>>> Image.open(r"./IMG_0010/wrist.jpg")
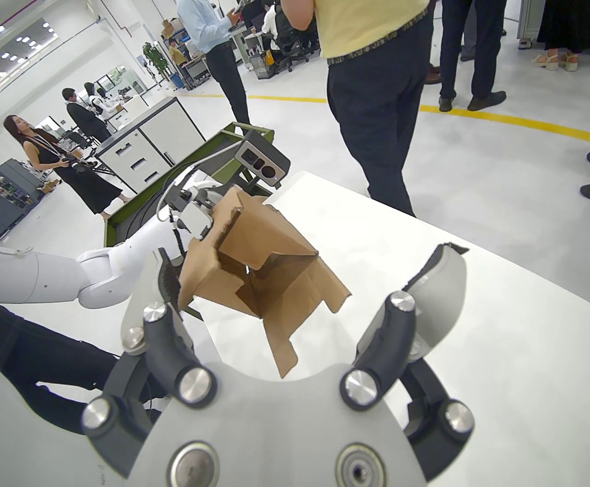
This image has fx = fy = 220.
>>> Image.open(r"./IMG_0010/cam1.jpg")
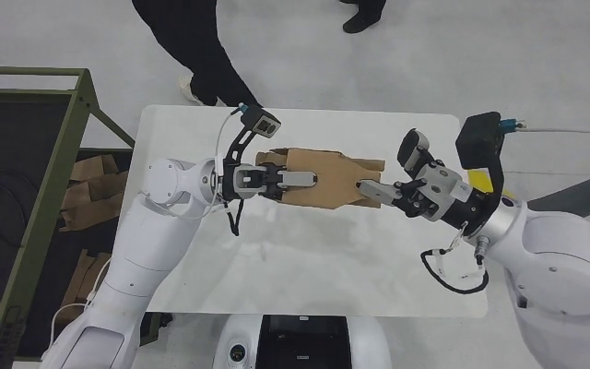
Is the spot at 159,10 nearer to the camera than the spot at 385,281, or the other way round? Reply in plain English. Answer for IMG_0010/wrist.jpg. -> Between the spot at 385,281 and the spot at 159,10, the one more in the foreground is the spot at 385,281.
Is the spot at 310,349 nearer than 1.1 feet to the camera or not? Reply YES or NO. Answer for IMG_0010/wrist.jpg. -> NO.
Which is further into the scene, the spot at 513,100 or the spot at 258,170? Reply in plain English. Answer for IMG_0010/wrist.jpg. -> Of the spot at 513,100 and the spot at 258,170, the more remote from the camera is the spot at 513,100.
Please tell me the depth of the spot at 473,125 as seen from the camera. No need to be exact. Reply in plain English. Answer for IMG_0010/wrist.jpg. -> Measured from the camera, the spot at 473,125 is 5 feet away.
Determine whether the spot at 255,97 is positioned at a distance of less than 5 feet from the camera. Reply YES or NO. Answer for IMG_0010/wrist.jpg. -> NO.
